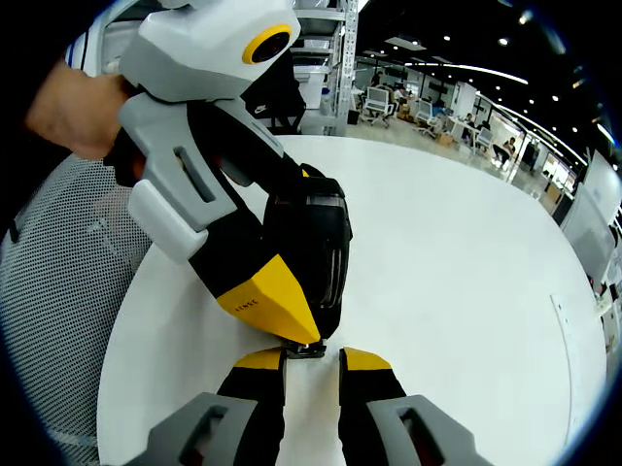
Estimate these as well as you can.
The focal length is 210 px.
(1) In this picture, how far from the camera is the small metal blade hook located at column 309, row 348? No need to be exact. Answer in a sentence.
Solution: In camera coordinates, the small metal blade hook located at column 309, row 348 has a depth of 12cm.
(2) What's nearer the camera in this picture, the spot at column 190, row 286 or the spot at column 137, row 235? Answer in a sentence.
Solution: In the comparison between the spot at column 190, row 286 and the spot at column 137, row 235, the closer to the camera is the spot at column 190, row 286.
(3) The spot at column 226, row 210 vs the spot at column 355, row 314: is the first one farther from the camera?
Solution: no
(4) Distance of the spot at column 431, row 215 from camera < 17cm?
Solution: no
(5) Now find how far the spot at column 439, row 119 is from the small metal blade hook located at column 309, row 348. No need to be exact. Answer in a sentence.
Solution: Measured point to point, the small metal blade hook located at column 309, row 348 and the spot at column 439, row 119 are 508cm apart.
